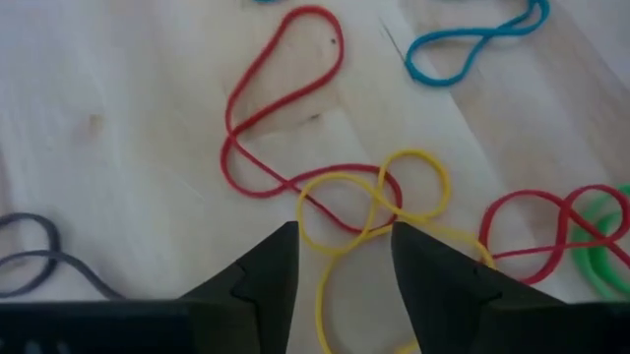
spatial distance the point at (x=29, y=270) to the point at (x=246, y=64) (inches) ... 4.4
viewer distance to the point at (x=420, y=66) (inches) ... 5.5
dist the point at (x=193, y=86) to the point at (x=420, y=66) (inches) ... 3.9
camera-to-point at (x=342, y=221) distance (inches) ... 4.8
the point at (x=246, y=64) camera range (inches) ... 5.4
